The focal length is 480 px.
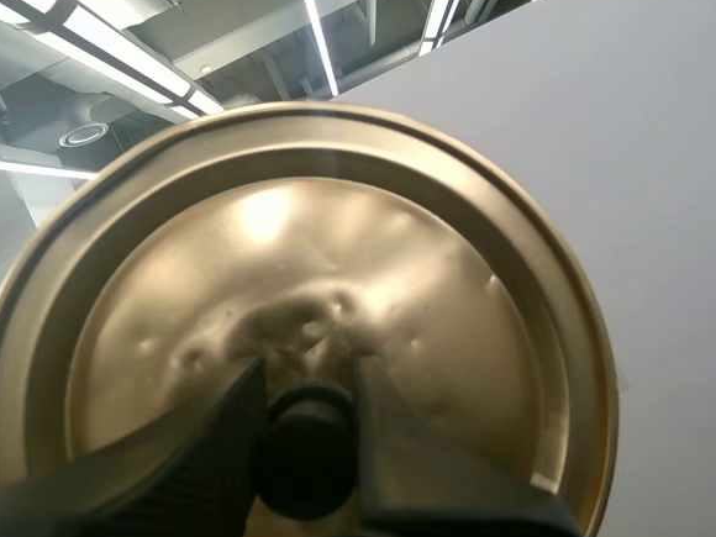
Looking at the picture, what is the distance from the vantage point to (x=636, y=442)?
16.39 inches

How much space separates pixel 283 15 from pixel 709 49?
2630 millimetres

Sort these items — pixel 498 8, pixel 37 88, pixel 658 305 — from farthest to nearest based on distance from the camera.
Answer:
pixel 498 8, pixel 37 88, pixel 658 305

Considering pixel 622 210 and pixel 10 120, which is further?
pixel 10 120

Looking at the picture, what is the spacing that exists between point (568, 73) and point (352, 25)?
10.626 feet

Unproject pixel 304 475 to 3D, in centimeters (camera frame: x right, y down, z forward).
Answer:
(-1.3, 4.9, 11.3)

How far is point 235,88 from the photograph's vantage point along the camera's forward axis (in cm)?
337.4

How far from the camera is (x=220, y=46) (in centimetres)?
277.2

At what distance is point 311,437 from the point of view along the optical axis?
0.113 meters

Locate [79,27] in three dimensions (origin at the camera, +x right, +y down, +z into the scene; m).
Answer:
(-0.601, -0.520, 1.015)

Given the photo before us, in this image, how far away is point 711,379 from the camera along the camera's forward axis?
41.8cm

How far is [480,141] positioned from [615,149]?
5.17 inches

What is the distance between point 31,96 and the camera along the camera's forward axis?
2.155 meters

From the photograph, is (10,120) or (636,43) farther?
(10,120)

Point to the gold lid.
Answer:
(315, 259)

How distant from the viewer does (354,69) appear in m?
3.834

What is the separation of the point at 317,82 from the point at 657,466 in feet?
11.786

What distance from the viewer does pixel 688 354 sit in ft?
1.400
